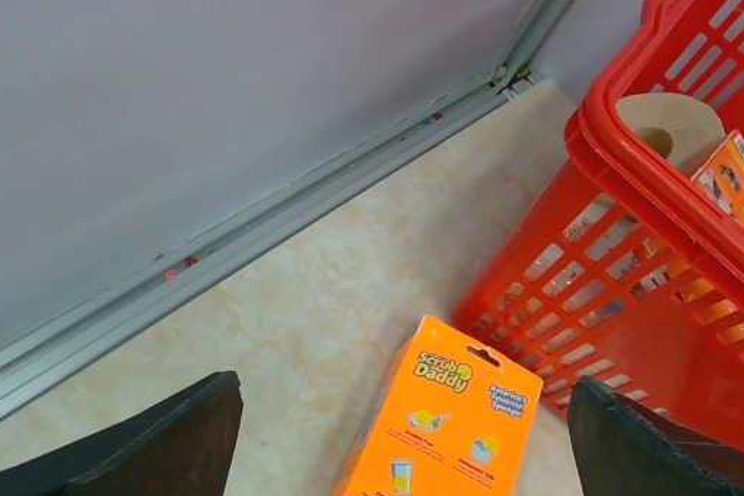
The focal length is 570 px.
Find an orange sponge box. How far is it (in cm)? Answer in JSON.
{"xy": [423, 490], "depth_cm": 35.2}
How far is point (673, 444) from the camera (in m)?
0.095
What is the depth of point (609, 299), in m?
0.315
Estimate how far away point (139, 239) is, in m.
0.408
